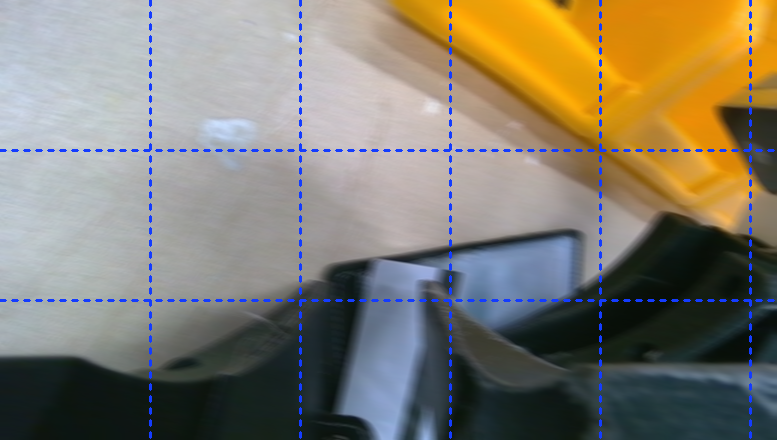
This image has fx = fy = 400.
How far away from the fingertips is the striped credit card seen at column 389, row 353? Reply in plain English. The distance from the fingertips to the striped credit card seen at column 389, row 353 is 37 mm.
